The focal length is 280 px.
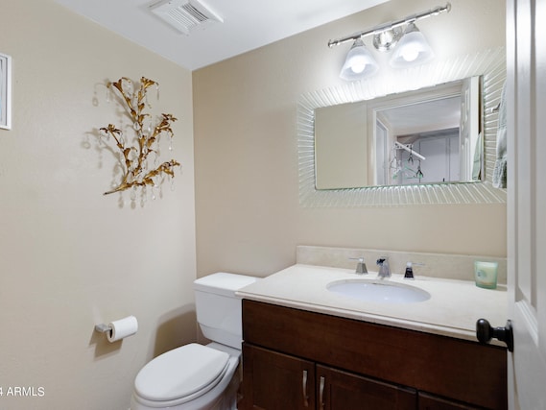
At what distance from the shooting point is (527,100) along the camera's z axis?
470 millimetres

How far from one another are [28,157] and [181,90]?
106 centimetres

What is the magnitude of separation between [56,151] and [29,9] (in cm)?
65

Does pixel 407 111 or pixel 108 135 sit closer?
pixel 407 111

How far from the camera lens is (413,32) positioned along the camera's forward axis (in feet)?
4.10

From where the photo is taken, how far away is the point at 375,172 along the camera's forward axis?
57.0 inches

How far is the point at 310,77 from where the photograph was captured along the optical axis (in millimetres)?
1635

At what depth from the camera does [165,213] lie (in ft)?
6.37

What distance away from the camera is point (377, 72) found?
1416 mm

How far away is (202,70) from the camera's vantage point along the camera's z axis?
2089 millimetres

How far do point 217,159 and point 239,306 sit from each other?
102 cm

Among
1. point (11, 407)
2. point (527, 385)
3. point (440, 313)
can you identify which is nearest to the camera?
point (527, 385)

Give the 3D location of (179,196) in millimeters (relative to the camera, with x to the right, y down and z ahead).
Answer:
(-665, -62, 2044)

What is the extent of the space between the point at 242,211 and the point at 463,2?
1.59 metres

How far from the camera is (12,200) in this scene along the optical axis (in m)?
1.30

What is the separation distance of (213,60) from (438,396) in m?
2.18

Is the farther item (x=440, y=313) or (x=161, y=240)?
(x=161, y=240)

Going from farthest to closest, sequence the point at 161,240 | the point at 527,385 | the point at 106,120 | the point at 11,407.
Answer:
the point at 161,240
the point at 106,120
the point at 11,407
the point at 527,385

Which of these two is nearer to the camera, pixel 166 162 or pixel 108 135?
pixel 108 135

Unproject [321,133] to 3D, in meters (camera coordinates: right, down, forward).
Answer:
(0.28, -0.41, 1.61)

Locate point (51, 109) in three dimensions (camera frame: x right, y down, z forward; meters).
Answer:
(-1.08, -0.46, 1.42)

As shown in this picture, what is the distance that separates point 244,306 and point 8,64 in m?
1.48

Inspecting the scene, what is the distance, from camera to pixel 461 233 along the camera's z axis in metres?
1.26
